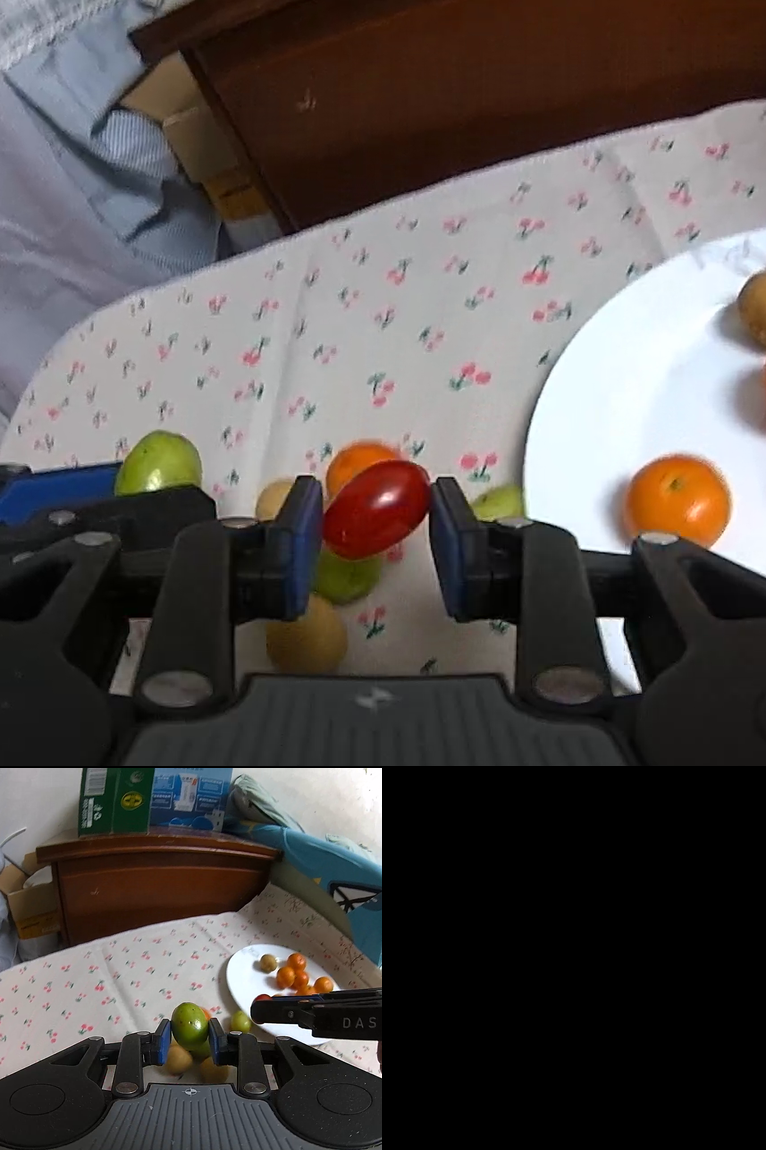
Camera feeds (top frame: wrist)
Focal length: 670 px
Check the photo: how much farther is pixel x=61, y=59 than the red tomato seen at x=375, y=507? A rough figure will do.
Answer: 40 centimetres
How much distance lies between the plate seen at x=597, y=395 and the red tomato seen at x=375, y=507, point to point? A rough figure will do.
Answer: 12 centimetres
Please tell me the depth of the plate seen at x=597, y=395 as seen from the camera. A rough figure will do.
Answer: 24 centimetres
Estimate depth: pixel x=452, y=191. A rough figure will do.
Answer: 38 centimetres
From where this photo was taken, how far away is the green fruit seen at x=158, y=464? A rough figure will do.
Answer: 19 centimetres
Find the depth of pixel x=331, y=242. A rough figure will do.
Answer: 40 centimetres
